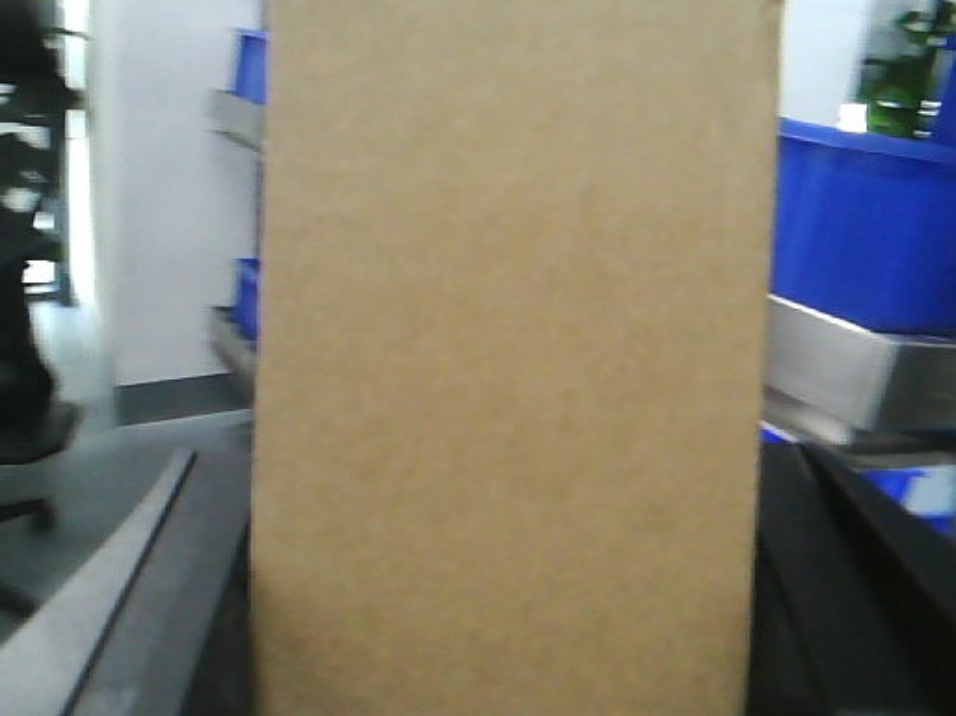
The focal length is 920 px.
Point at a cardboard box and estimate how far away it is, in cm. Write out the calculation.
Location: (512, 289)
Edge pixels: (265, 278), (767, 293)
Apparent span = √((767 - 265)² + (293 - 278)²) = 502 px
Actual span ≈ 4.7 cm
Depth = focal length × actual span / apparent span = 920 × 4.7 / 502 = 8.6 cm
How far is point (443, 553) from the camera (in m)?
0.099
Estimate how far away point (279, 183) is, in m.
0.085
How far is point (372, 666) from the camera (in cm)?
9.1
